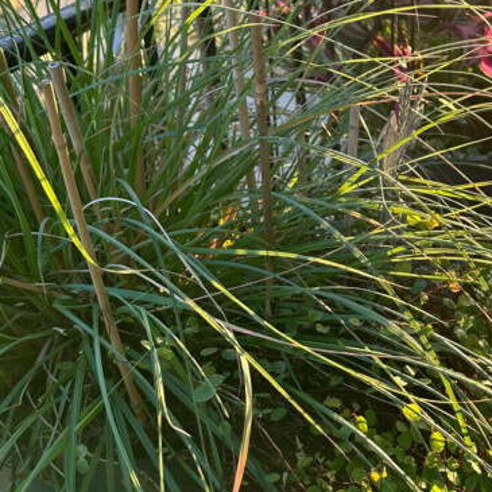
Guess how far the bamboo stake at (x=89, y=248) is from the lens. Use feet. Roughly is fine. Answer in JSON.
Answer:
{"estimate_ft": 5}
